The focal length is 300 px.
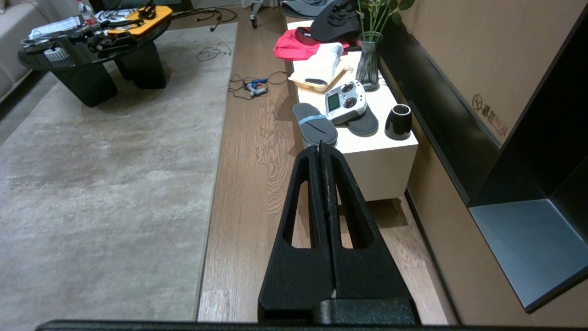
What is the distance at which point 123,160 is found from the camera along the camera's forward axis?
65.47 inches

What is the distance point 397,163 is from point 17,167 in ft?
6.796

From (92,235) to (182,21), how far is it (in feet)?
7.960

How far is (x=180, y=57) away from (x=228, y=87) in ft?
2.302

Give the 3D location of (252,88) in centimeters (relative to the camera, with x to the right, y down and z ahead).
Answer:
(-26.6, -52.1, 203.0)

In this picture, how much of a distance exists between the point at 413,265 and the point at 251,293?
619mm

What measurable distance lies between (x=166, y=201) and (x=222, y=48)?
157.1 centimetres

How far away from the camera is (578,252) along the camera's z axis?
690 millimetres

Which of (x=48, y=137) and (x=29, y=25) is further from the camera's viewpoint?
(x=29, y=25)

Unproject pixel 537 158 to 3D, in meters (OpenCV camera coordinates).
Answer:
(0.614, -0.014, 0.721)

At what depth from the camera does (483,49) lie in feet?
2.460

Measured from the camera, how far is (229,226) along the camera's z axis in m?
1.312

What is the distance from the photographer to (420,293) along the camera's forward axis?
3.412 feet

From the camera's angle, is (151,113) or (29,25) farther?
(29,25)

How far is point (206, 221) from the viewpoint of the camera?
133.3cm

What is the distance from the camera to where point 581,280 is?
1.697 feet

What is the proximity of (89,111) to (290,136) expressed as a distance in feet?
4.735

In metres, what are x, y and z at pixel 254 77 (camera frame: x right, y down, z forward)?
(-0.270, -0.630, 2.143)

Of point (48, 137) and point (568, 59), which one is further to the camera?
point (48, 137)

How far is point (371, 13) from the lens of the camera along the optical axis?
112.0 centimetres

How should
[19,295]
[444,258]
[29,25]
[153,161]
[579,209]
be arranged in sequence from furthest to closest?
1. [29,25]
2. [153,161]
3. [19,295]
4. [444,258]
5. [579,209]

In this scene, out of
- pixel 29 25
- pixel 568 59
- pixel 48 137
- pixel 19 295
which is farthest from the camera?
pixel 29 25

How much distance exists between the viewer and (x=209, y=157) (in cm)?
161.7
